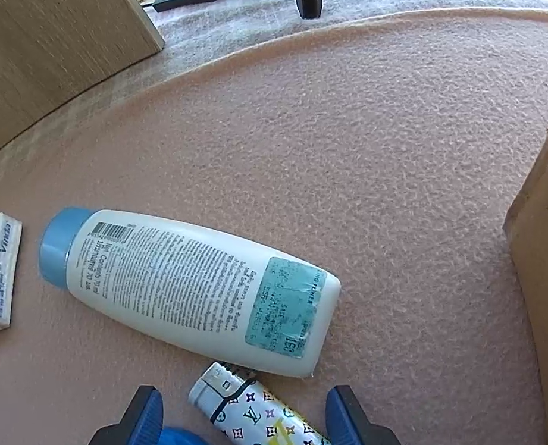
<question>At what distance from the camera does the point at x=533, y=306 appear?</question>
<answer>Roughly 9.9 cm.</answer>
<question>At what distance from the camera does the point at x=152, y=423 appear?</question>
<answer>Roughly 9.0 cm.</answer>
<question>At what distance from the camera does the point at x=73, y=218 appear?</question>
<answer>Roughly 15.9 cm.</answer>
